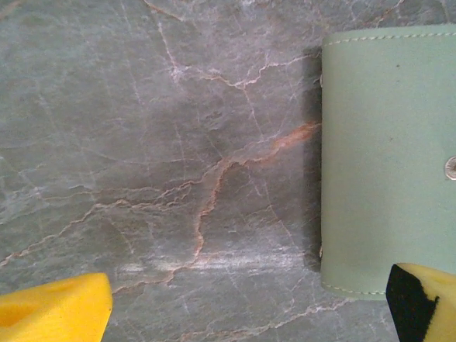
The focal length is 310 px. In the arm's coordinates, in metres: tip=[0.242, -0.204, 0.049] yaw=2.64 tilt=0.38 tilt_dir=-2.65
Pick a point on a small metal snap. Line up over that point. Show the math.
Small metal snap: pixel (455, 167)
Where the gripper would land: (229, 234)
Error right in the picture ≈ 0.083 m
Error up in the picture ≈ 0.030 m
Picture right, in the arm's axes = (cos(yaw), sin(yaw)) = (cos(2.64), sin(2.64)) = (-0.877, 0.481)
Picture up, in the arm's axes = (-sin(yaw), cos(yaw)) = (-0.481, -0.877)
Move = error right × picture right + error up × picture up = 0.083 × (-0.877, 0.481) + 0.030 × (-0.481, -0.877) = (-0.087, 0.014) m
Target = tip + move = (0.242, -0.204) + (-0.087, 0.014) = (0.155, -0.190) m
Distance to move = √((-0.087)² + 0.014²) = 0.088 m
Lined up to begin with (within 0.02 m)? 0.088 ≥ 0.02, so no
